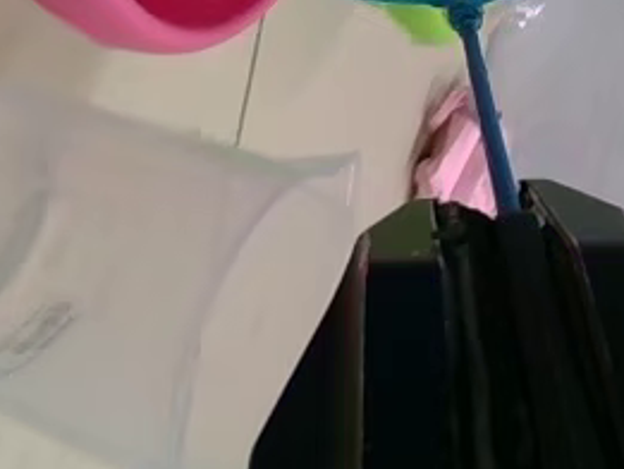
Range to the surface at (589, 336)?
6.5 cm.
Need depth of the surface at (460, 281) from the camera.
7.3 cm.
What's the range from the camera to the surface at (412, 144)?
63.3 cm.
